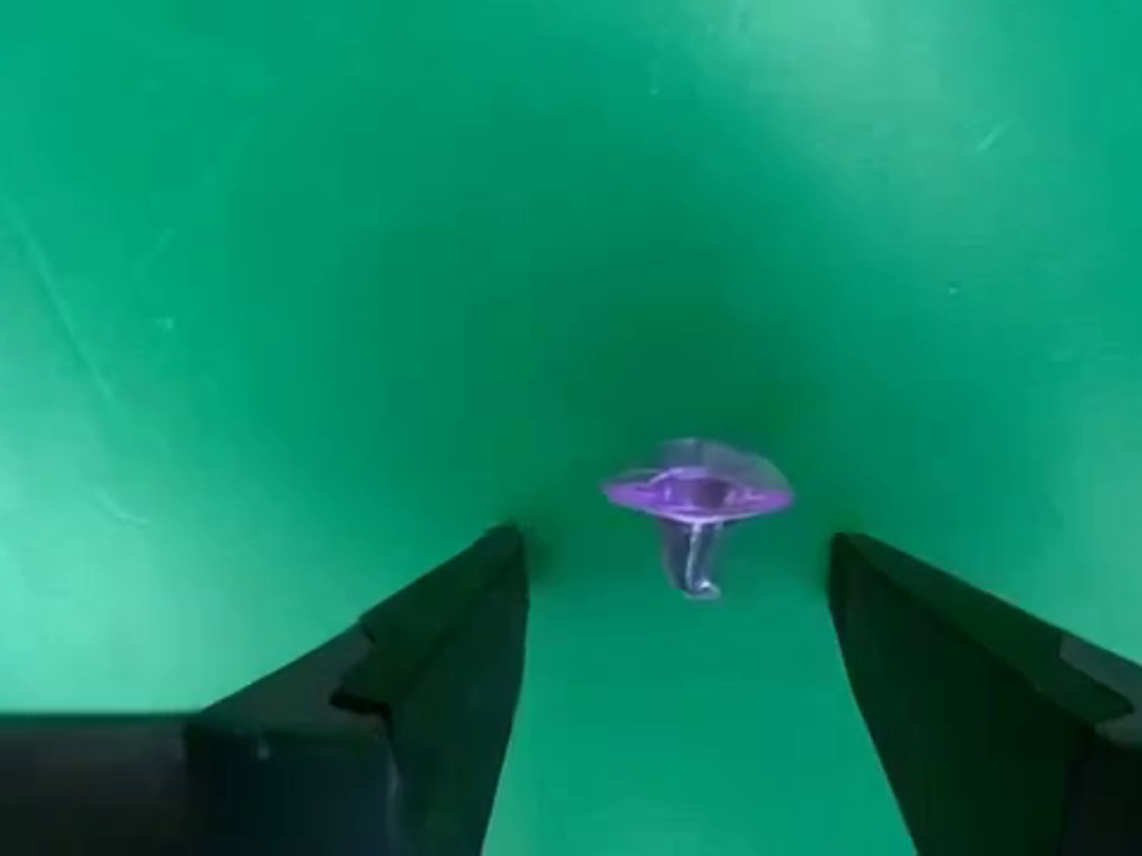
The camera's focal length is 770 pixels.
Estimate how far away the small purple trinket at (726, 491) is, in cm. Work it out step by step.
Physical size ≈ 1.7 cm
Edges: (663, 539), (766, 462)
Apparent size = √((766 - 663)² + (539 - 462)²) = 129 px
Depth = focal length × physical size / apparent size = 770 × 1.7 / 129 = 10.1 cm
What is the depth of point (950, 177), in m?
0.089
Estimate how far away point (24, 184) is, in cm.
9.4
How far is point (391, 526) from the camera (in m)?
0.104
